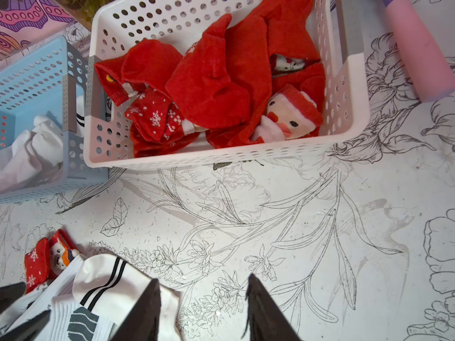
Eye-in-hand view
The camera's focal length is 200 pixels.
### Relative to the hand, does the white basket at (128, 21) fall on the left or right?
left

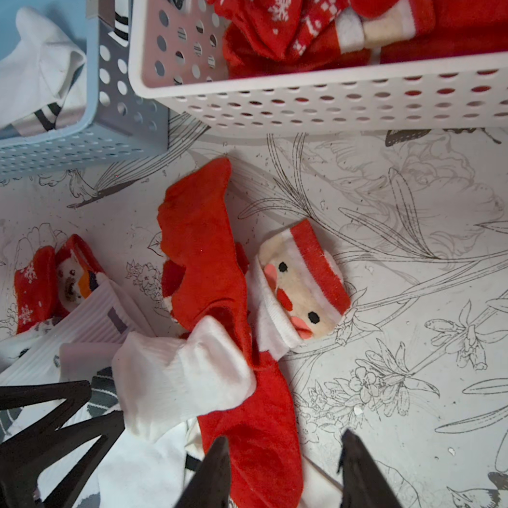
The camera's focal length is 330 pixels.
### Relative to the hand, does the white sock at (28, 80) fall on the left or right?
left

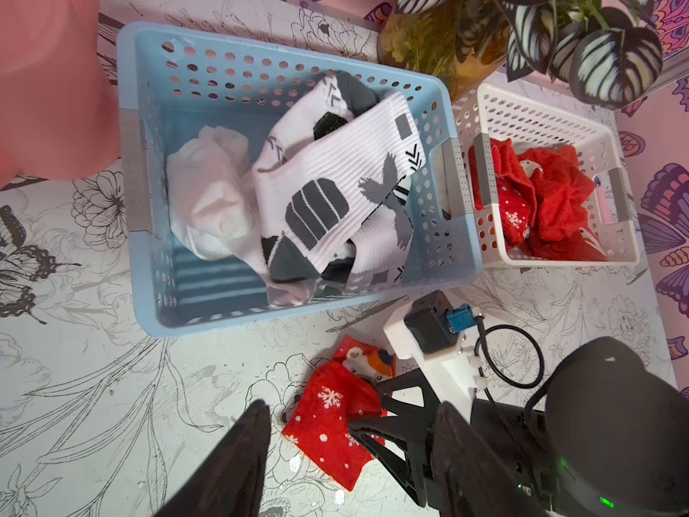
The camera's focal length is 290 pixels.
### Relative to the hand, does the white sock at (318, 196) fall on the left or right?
left

